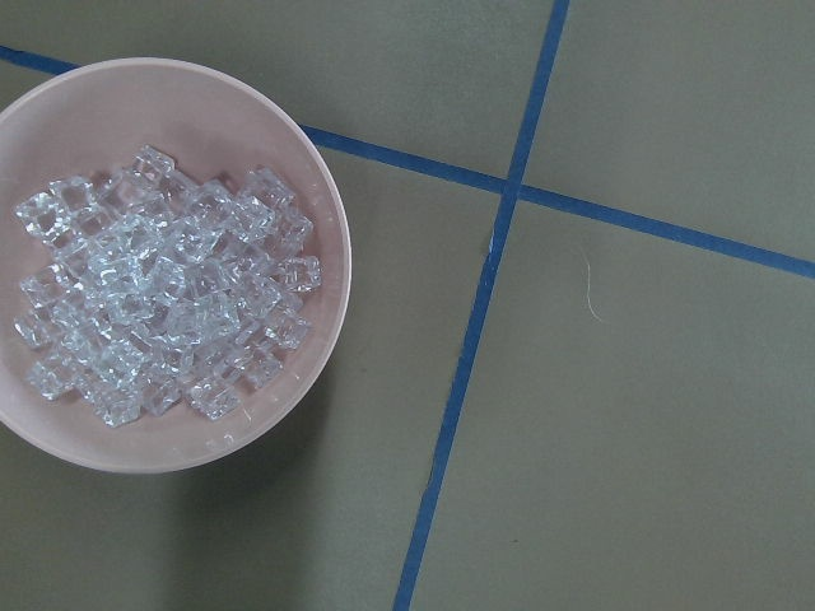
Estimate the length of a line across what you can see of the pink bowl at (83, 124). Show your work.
True span ≈ 19.8 cm
Edge pixels: (175, 61), (175, 469)
Span in the image = 469 − 61 = 408 px
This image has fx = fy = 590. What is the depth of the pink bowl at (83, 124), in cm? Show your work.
Distance from the camera = focal length × true span ÷ span in the image = 590 × 19.8 ÷ 408 = 28.6 cm
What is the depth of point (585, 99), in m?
0.39
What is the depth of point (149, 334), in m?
0.33
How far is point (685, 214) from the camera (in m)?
0.39
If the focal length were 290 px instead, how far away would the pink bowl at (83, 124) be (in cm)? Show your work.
Distance from the camera = focal length × true span ÷ span in the image = 290 × 19.8 ÷ 408 = 14.1 cm
